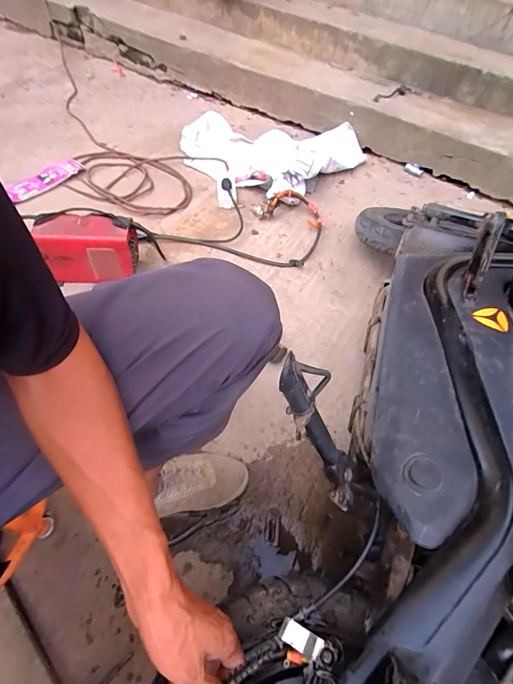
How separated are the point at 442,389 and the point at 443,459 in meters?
0.103

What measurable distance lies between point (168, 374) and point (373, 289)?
828mm

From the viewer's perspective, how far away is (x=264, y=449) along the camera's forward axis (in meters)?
0.752

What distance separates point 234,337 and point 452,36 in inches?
81.95

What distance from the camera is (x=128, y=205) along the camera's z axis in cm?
116.3

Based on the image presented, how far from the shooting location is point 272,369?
2.803 ft

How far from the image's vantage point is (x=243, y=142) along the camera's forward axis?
1.398 meters

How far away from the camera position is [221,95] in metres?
1.681

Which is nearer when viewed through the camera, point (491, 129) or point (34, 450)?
point (34, 450)

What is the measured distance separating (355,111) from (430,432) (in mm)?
1440

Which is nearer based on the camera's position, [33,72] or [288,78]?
[288,78]

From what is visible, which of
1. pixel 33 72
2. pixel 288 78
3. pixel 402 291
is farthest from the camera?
pixel 33 72

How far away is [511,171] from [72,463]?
1.619 meters

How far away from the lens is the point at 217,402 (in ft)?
1.381

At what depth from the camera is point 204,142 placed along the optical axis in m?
1.401

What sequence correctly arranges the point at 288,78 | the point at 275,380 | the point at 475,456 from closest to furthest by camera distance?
the point at 475,456, the point at 275,380, the point at 288,78

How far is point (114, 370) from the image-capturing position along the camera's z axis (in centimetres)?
36.6

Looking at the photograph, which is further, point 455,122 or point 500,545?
point 455,122

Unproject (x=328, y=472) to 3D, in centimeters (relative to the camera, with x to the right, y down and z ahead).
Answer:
(8.9, 16.2, 45.5)

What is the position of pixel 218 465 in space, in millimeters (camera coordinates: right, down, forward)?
(-73, 235, 697)

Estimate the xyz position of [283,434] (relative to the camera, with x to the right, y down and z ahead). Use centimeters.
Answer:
(5.7, 19.6, 77.7)

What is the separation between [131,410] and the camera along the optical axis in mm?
372

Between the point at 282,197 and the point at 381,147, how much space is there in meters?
0.627
